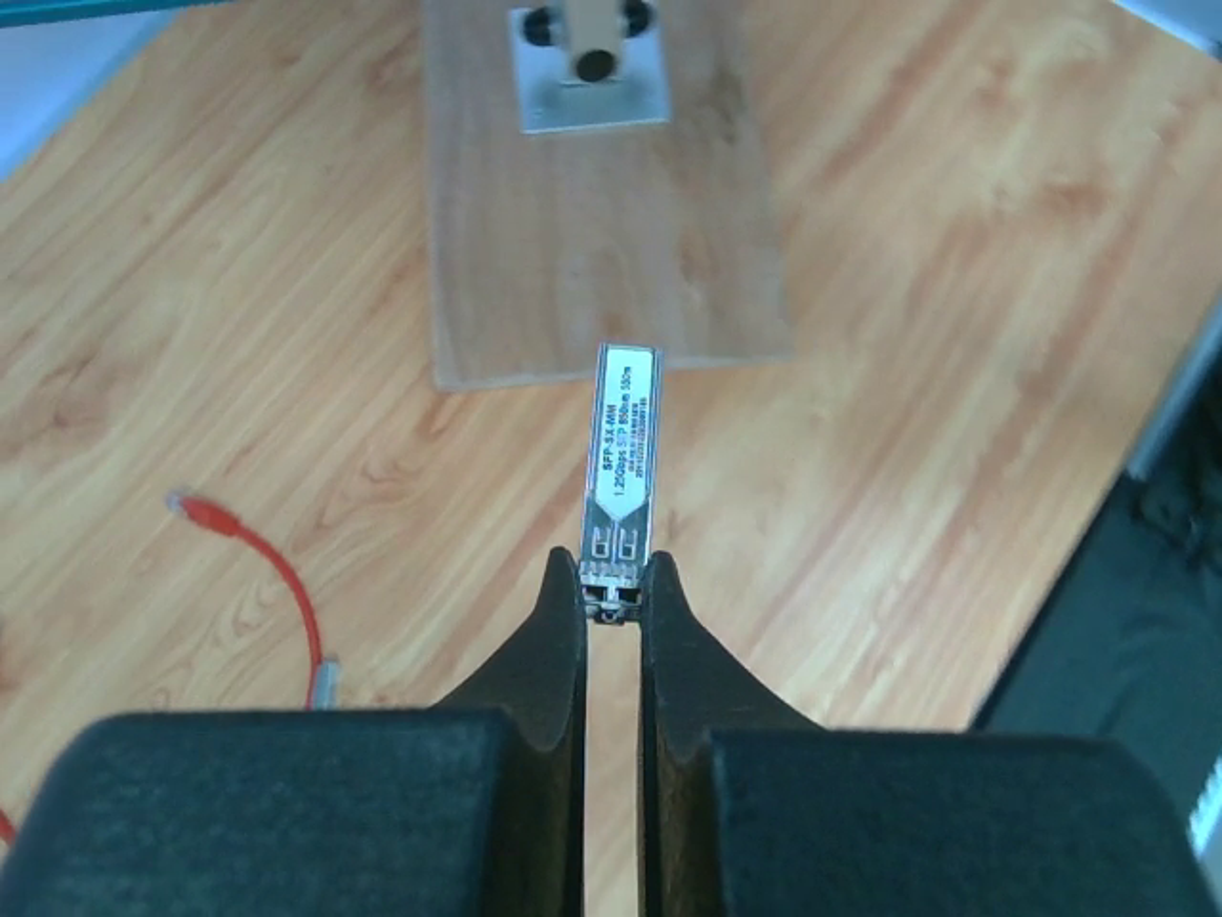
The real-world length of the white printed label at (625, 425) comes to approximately 3 cm.
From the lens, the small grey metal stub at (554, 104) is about 49 cm away.
